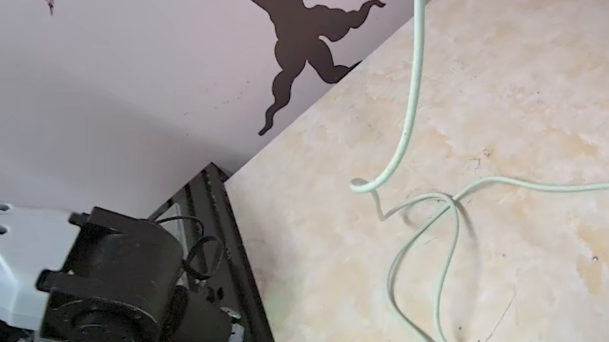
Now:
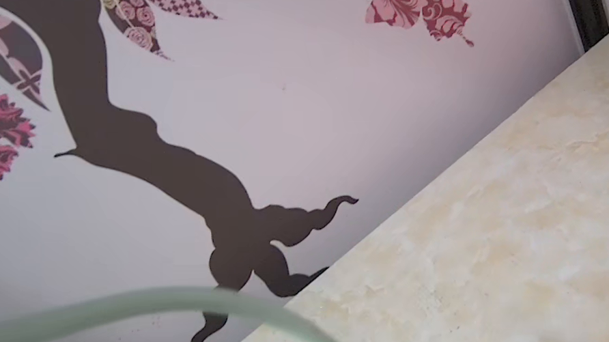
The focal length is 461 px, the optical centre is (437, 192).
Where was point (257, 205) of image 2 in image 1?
[307, 4]
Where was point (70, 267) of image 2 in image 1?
[176, 48]
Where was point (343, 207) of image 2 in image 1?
[373, 9]
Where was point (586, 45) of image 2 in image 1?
out of view
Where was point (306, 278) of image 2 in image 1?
[346, 68]
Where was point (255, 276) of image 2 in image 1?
[308, 65]
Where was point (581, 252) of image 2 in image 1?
[562, 23]
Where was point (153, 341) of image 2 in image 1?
[238, 111]
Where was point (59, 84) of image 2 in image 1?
out of view
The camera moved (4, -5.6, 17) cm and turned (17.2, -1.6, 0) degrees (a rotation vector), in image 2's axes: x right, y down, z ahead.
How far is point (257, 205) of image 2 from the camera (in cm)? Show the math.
Match in image 1: (307, 4)
Lens distortion: small, but non-square pixels can throw off triangulation
Depth ~ 50.6 cm
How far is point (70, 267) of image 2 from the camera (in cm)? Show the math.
Match in image 1: (176, 48)
Lens distortion: small, but non-square pixels can throw off triangulation
Depth ~ 43.9 cm
